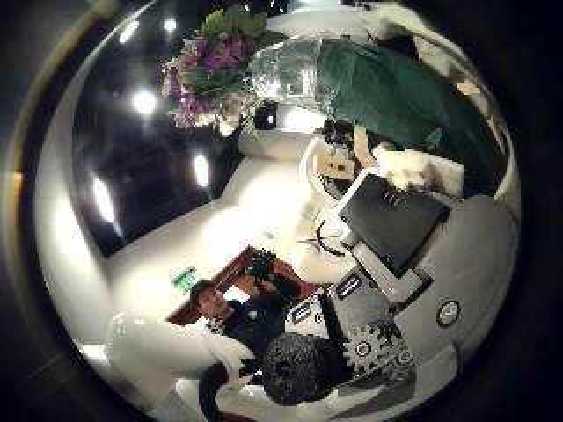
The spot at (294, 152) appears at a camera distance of 96.5 in.
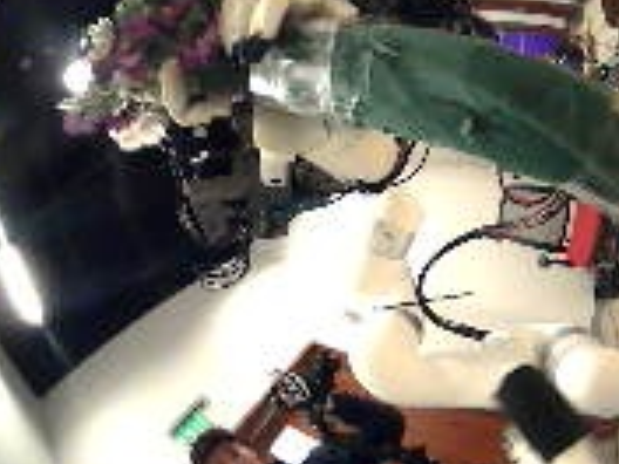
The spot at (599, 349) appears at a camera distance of 7.0 in.
